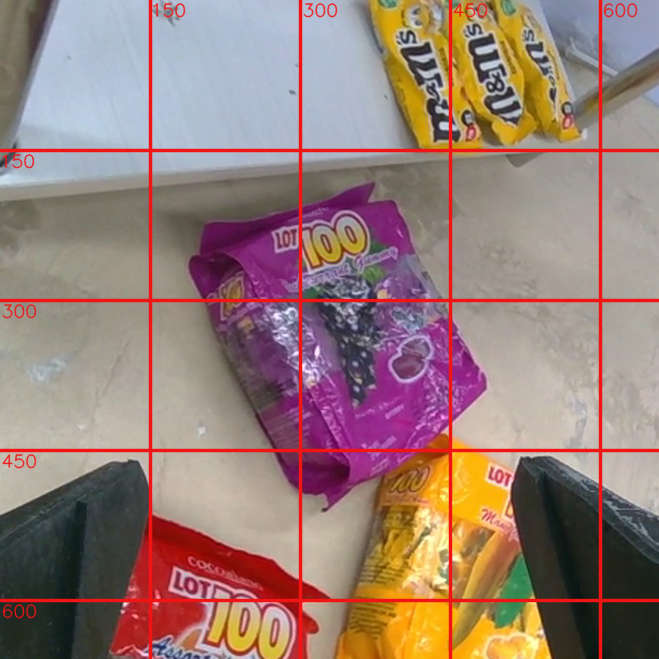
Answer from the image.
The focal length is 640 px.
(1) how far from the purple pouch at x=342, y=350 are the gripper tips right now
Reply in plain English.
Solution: From the end effector fingertips to the purple pouch at x=342, y=350 it is 23 centimetres.
